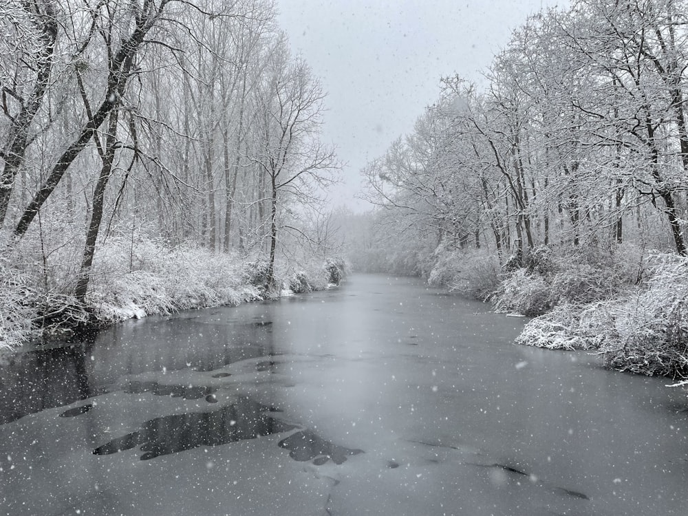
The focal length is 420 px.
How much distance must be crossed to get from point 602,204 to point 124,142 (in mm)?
11440

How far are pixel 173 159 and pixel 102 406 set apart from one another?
810cm

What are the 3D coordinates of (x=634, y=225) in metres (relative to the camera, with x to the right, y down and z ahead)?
(10.88, -1.22, 15.86)

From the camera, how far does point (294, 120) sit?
20453 mm

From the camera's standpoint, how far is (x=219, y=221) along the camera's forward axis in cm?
2452

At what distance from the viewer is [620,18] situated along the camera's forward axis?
8938 millimetres

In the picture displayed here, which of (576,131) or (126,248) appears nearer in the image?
(576,131)

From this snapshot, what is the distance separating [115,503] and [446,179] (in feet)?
60.7

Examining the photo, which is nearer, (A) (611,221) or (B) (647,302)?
(B) (647,302)

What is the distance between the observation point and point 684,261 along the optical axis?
629 centimetres

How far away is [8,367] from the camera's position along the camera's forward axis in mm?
7324

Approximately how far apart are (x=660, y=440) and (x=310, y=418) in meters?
3.78

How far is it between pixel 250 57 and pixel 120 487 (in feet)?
76.5

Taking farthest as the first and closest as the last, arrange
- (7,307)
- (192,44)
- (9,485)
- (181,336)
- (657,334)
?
(192,44) → (181,336) → (7,307) → (657,334) → (9,485)

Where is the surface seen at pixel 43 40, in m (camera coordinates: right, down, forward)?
(-4.91, -3.55, 6.92)

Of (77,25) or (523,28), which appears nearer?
(77,25)

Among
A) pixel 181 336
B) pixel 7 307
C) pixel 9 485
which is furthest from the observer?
pixel 181 336

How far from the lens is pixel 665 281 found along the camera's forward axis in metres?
6.37

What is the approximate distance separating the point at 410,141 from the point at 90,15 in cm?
2416

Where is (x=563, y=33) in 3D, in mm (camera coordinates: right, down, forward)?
(5157, -5287, 9969)

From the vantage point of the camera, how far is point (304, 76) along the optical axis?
2056 cm

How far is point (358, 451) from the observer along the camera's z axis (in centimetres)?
421

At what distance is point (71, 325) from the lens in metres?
10.2
